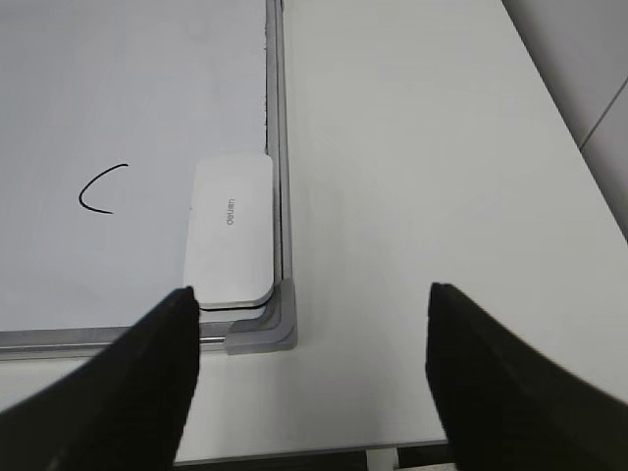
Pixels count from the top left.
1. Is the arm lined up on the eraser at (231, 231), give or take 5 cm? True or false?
False
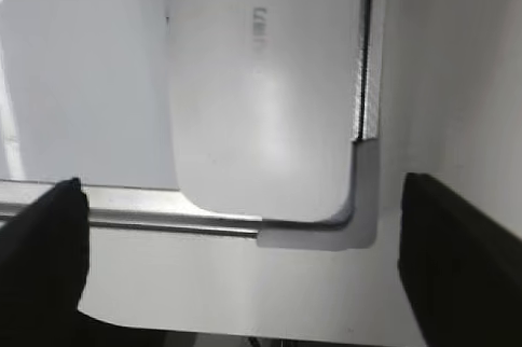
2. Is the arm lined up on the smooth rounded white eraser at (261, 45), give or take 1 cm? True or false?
False
